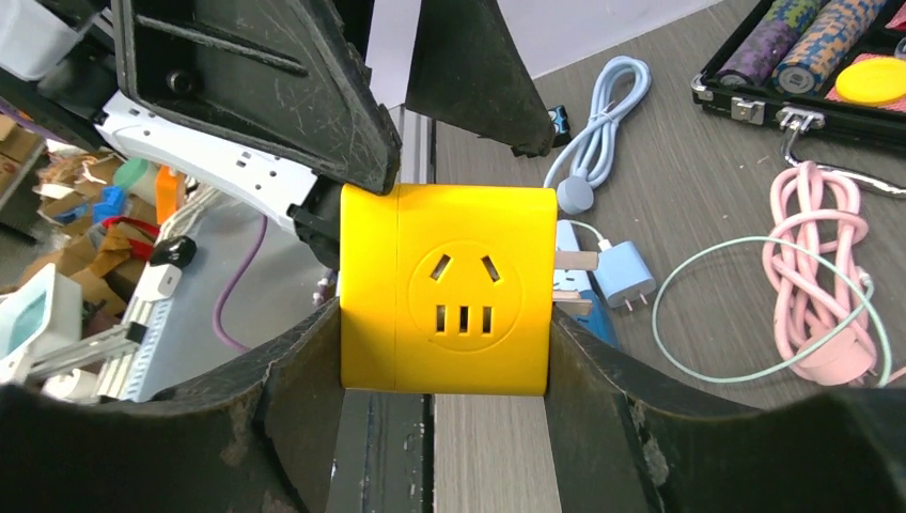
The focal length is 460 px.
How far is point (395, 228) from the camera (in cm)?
12.4
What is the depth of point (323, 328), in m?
0.116
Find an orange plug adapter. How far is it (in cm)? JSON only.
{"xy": [444, 245], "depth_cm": 12.4}
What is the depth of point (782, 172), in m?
0.377
